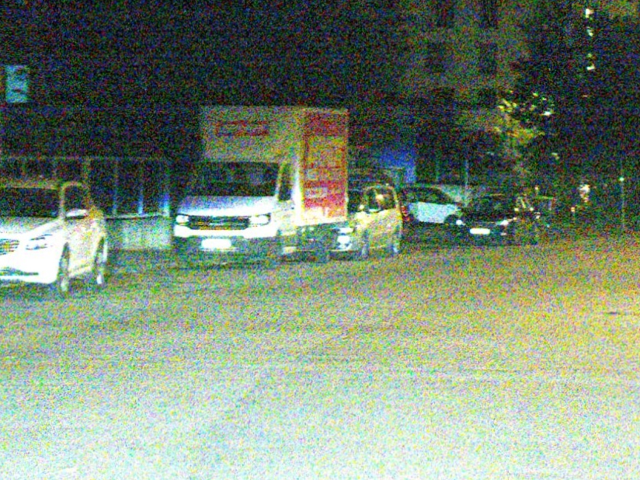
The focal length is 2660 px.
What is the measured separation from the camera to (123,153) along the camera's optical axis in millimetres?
58848

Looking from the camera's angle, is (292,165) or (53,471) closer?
(53,471)

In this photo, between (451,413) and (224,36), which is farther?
(224,36)

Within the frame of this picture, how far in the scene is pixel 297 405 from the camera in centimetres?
1923

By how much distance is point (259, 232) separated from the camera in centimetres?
5093

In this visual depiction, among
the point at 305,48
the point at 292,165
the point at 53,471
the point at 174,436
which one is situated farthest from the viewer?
the point at 305,48

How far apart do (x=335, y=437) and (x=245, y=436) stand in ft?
1.91

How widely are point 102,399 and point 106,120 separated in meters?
39.9

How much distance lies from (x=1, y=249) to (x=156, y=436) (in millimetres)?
19620

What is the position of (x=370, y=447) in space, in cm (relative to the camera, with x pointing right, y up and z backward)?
(31, -126, -1635)

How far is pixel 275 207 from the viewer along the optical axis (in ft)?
168

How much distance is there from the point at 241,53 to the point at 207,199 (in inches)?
350

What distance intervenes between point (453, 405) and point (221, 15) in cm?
4279

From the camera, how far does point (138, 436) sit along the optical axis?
16858 mm

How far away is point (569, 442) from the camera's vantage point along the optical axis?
1715 centimetres

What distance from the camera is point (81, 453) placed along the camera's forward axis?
15.7 meters

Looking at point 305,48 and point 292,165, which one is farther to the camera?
point 305,48

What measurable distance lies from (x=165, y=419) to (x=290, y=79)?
4208cm

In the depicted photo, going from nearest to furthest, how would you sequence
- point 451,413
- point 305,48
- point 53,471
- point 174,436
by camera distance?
point 53,471, point 174,436, point 451,413, point 305,48

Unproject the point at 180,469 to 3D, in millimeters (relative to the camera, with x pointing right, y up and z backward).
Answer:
(-776, -1266, -14783)

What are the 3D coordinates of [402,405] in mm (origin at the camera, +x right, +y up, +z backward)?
(603, -1207, -19508)

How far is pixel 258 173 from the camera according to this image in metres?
53.5

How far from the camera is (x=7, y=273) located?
3624 cm
